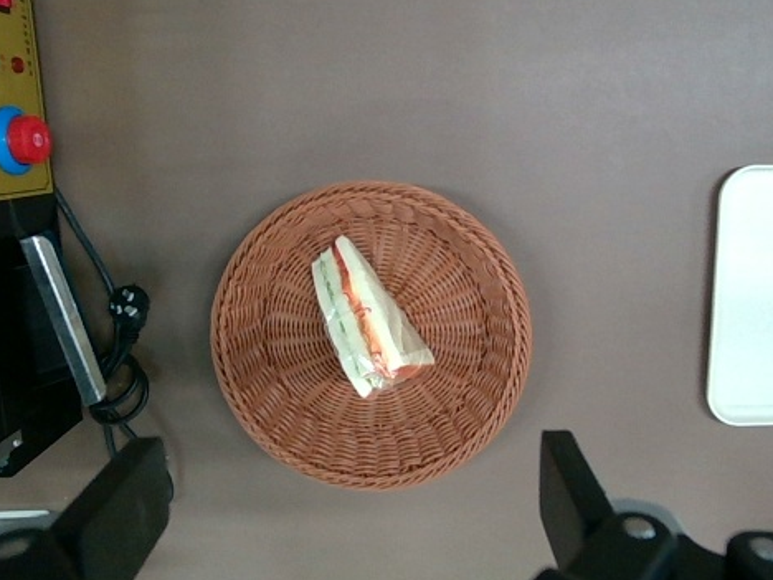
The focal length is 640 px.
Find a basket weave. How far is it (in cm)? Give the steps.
Pixel: (453, 278)
Endpoints: (212, 335), (531, 335)
Apparent span = 531 − 212 = 319 px
Physical span ≈ 29.0 cm
Distance from the camera = focal length × physical span ÷ apparent span = 640 × 29.0 ÷ 319 = 58.2 cm
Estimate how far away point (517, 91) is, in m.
0.610
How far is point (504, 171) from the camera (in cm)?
62.0
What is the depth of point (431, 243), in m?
0.613
